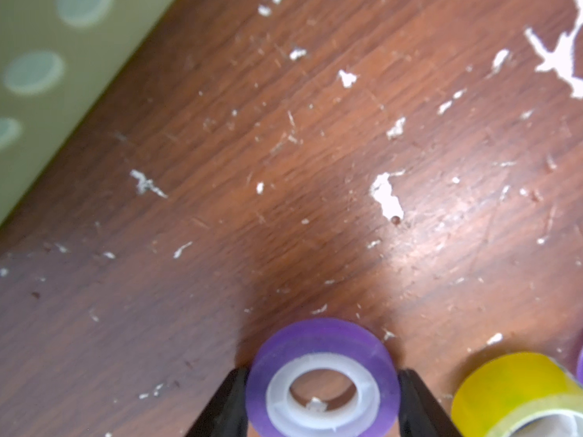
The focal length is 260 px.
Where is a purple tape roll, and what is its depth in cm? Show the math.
Position in the image: (322, 343)
Opposite edges: (247, 379), (397, 379)
Span in pixels = 397 − 247 = 150 px
True span ≈ 4.8 cm
Distance = focal length × true span / span in pixels = 260 × 4.8 / 150 = 8.3 cm
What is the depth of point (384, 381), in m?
0.084
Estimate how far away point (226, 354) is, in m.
0.089
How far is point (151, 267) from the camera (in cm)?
7.8
